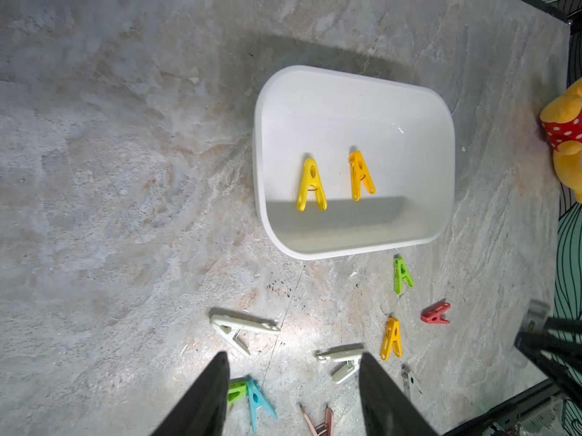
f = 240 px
what in-plane offset gets the end effector aligned with the yellow clothespin at (310, 179) in the wrist cam view Right by 0.018 metres and up by 0.002 metres.
The blue clothespin at (256, 400): left or right of the hand? Left.
Compute the depth of the blue clothespin at (256, 400) in camera coordinates. 0.279 metres.
How far does the hand need to go straight ahead to be even with the yellow clothespin at (310, 179)? 0.213 metres.
Could you estimate how far the red clothespin at (431, 317) is from the fingertips of the gripper? 0.358 metres.
In camera terms, does the TCP go up or down to point at the blue clothespin at (256, 400)? Down.
